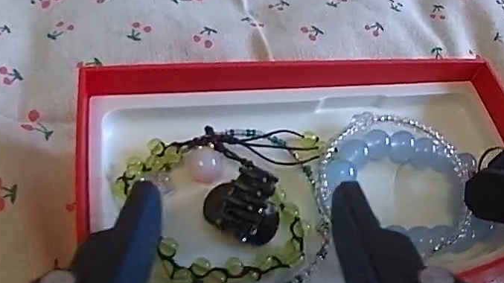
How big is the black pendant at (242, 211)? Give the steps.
Actual size: about 2.3 cm
Edges: (229, 235), (266, 172)
Size in pixels = sqrt((266 - 229)^2 + (235 - 172)^2) = 73 px
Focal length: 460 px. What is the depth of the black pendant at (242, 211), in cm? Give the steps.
Depth = focal length * actual size / size in pixels = 460 * 2.3 / 73 = 14.5 cm
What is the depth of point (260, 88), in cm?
17.3
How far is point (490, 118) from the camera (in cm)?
18.8
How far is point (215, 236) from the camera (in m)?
0.139
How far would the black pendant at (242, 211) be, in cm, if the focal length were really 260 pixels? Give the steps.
Depth = focal length * actual size / size in pixels = 260 * 2.3 / 73 = 8.2 cm
